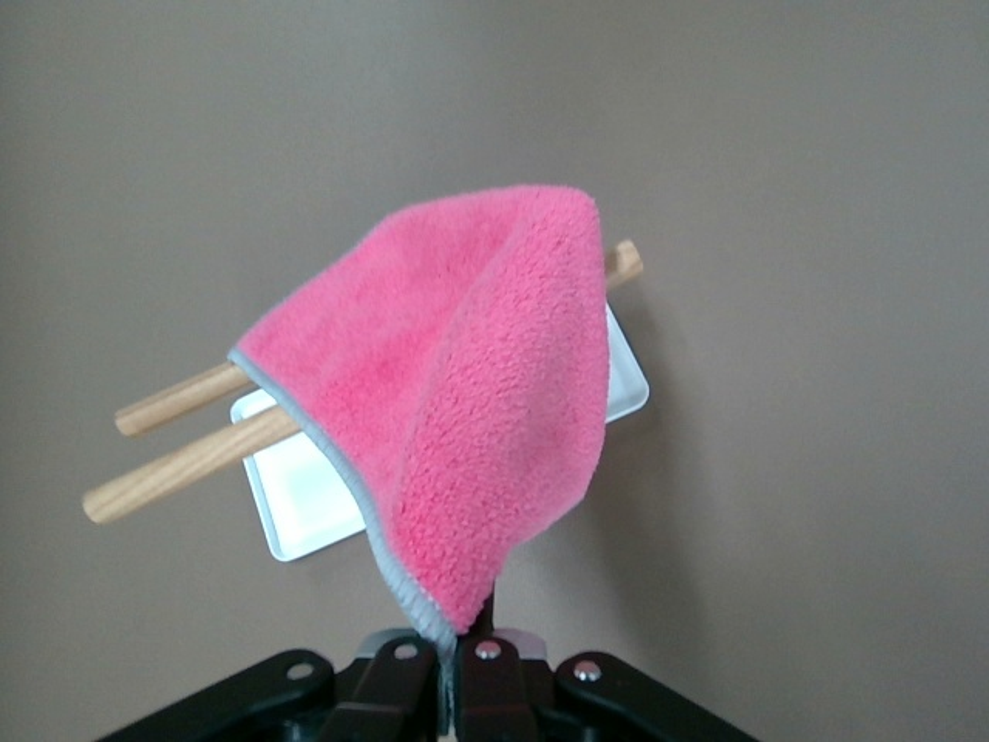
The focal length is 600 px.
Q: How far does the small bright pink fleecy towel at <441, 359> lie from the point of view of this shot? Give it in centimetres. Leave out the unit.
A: 15.5
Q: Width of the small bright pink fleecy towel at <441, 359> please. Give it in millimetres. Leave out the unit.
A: 84
